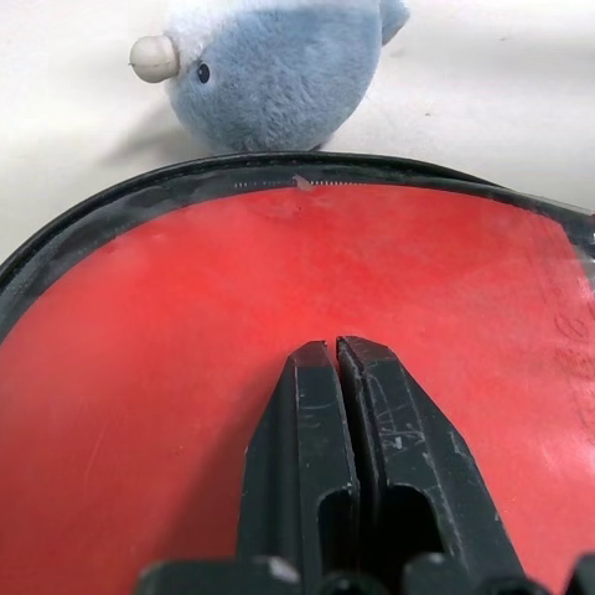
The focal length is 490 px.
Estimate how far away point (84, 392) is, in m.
0.102
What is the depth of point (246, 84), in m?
0.157
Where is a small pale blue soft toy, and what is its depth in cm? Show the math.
Pixel: (265, 74)
Opposite edges: (139, 76), (372, 76)
Apparent size = 372 − 139 = 233 px
Real size ≈ 8.0 cm
Distance = focal length × real size ÷ apparent size = 490 × 8.0 ÷ 233 = 16.8 cm
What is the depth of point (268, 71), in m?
0.155
